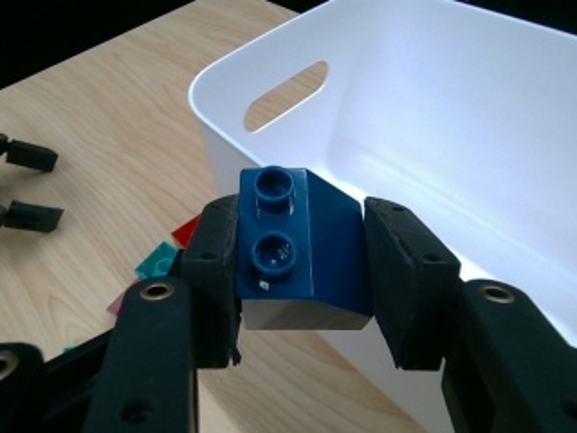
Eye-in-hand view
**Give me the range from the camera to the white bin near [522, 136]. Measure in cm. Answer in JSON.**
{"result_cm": 26.3}

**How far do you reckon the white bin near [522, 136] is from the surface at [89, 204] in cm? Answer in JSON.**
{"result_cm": 34.9}

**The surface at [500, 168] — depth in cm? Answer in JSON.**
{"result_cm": 28.7}

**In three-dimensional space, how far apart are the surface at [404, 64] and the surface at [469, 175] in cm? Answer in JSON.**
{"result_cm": 9.9}

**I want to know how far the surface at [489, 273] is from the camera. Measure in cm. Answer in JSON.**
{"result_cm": 29.1}

